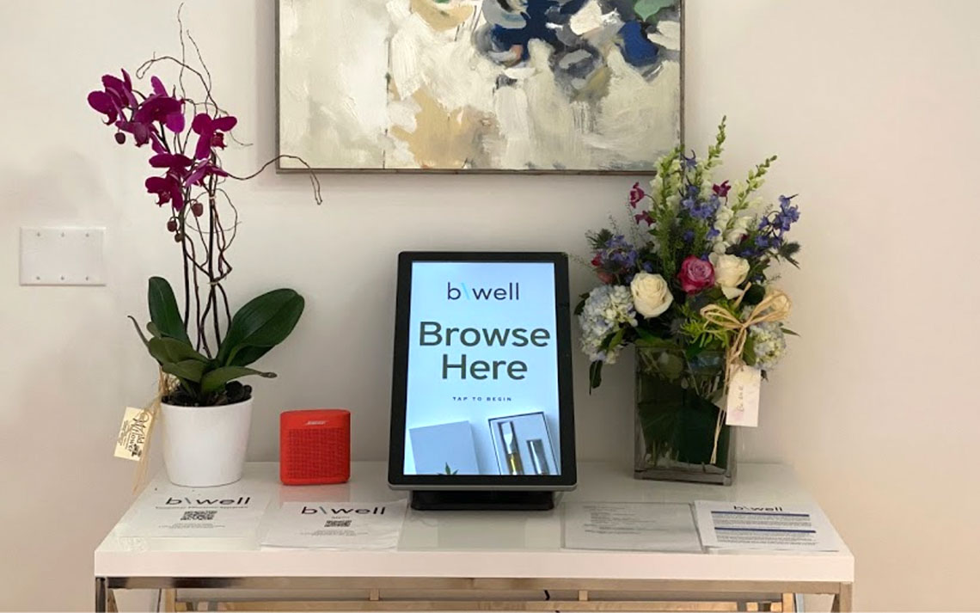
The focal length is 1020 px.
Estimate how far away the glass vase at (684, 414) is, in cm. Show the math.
Endpoints: (638, 353), (638, 478)
True size ≈ 20.6 cm
Apparent size = 478 - 353 = 125 px
Depth = focal length * true size / apparent size = 1020 * 20.6 / 125 = 168.1 cm
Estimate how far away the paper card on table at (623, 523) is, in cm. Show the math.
Endpoints: (562, 526), (697, 529)
True size ≈ 19.5 cm
Apparent size = sqrt((697 - 562)^2 + (529 - 526)^2) = 135 px
Depth = focal length * true size / apparent size = 1020 * 19.5 / 135 = 147.3 cm
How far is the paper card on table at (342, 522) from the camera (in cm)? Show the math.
Endpoints: (266, 528), (402, 526)
True size ≈ 19.8 cm
Apparent size = sqrt((402 - 266)^2 + (528 - 526)^2) = 136 px
Depth = focal length * true size / apparent size = 1020 * 19.8 / 136 = 148.5 cm
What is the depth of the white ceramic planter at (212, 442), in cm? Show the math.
Endpoints: (161, 442), (248, 442)
True size ≈ 13.9 cm
Apparent size = 248 - 161 = 87 px
Depth = focal length * true size / apparent size = 1020 * 13.9 / 87 = 163.0 cm
